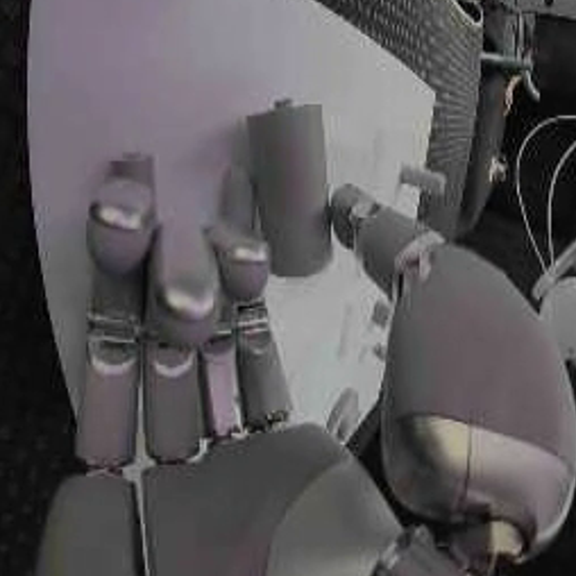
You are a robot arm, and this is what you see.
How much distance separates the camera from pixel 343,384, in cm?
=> Approximately 33 centimeters
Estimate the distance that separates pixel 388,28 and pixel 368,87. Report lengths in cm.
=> Approximately 6 centimeters
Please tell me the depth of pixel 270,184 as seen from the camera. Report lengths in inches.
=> Approximately 5 inches
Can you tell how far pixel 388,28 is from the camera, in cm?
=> Approximately 21 centimeters
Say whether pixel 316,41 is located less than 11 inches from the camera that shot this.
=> Yes
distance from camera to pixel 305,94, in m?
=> Approximately 0.16 meters
